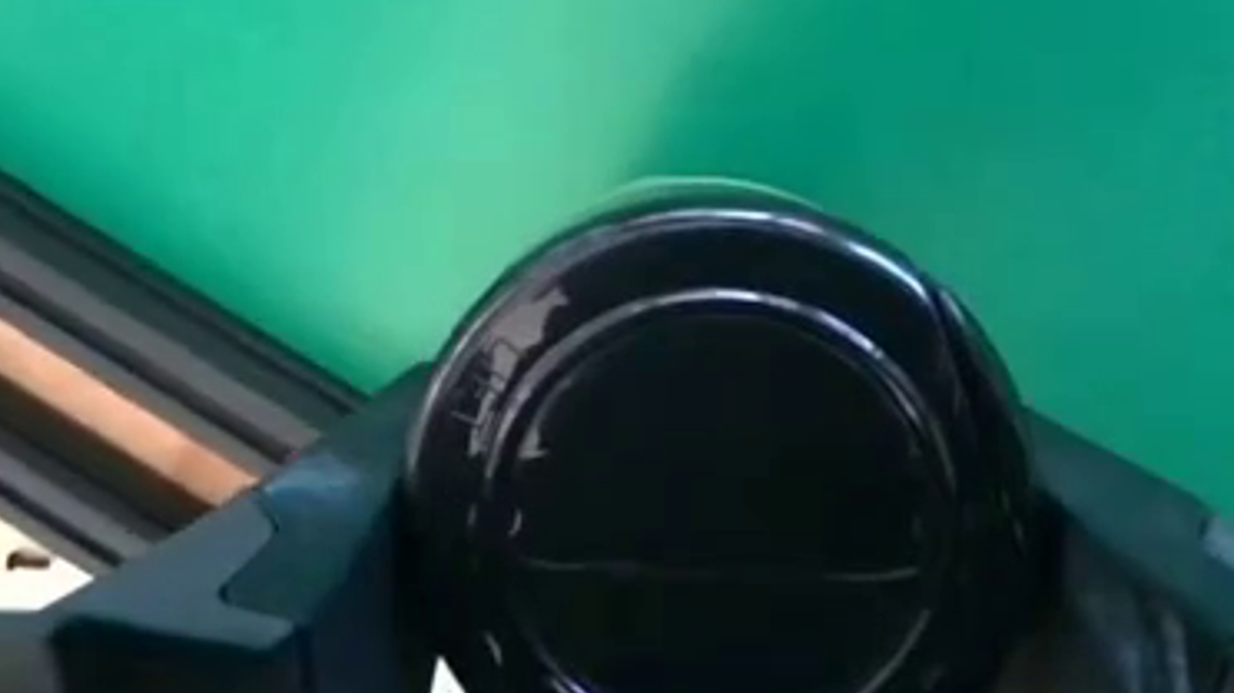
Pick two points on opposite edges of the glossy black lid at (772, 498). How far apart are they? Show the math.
True size ≈ 4.3 cm
Edge pixels: (419, 527), (1024, 479)
Size in the image = sqrt((1024 - 419)^2 + (527 - 479)^2) = 607 px
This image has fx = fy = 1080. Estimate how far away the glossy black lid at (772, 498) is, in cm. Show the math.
Depth = focal length * true size / size in the image = 1080 * 4.3 / 607 = 7.7 cm
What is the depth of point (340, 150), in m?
0.21
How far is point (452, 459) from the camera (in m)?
0.08
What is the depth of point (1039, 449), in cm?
8.3
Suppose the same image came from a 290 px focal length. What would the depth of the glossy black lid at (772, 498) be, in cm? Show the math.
Depth = focal length * true size / size in the image = 290 * 4.3 / 607 = 2.1 cm
